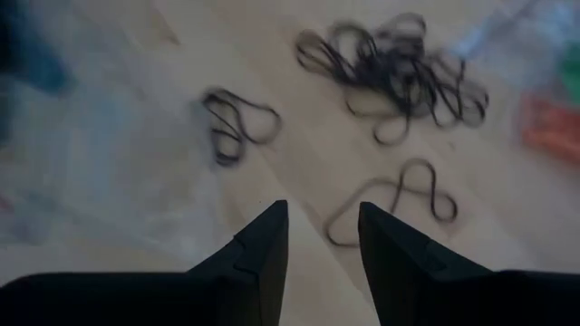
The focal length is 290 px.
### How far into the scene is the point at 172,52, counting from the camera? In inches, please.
About 11.8 inches

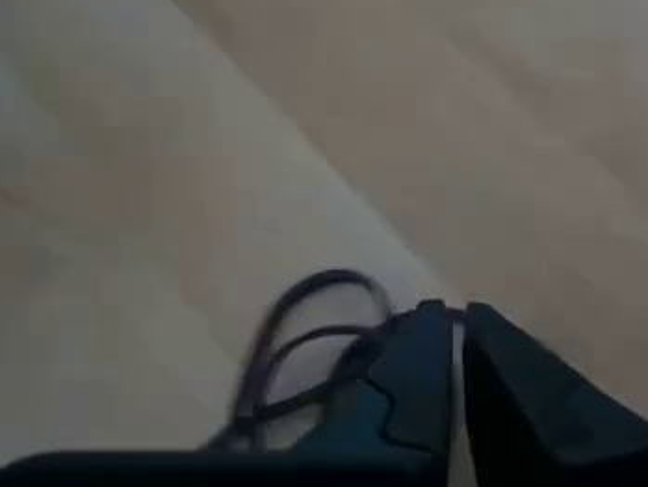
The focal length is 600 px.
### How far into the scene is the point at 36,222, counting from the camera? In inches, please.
About 5.9 inches

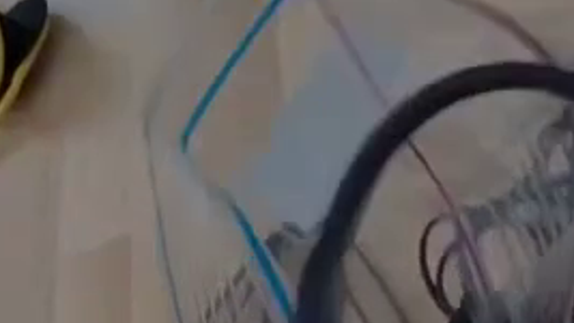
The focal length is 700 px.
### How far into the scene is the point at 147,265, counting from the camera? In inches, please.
About 12.9 inches

